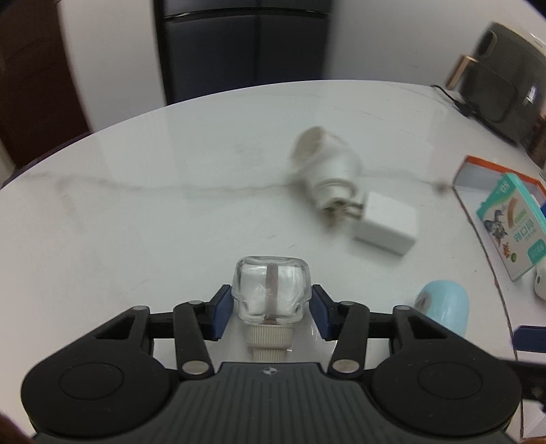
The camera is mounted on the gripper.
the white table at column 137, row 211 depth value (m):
0.216
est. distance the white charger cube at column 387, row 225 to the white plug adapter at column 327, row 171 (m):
0.066
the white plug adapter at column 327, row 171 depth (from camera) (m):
0.201
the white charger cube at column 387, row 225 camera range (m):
0.190
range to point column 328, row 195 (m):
0.204
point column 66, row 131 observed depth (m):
1.342
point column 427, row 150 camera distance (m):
0.315
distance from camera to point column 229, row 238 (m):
0.206
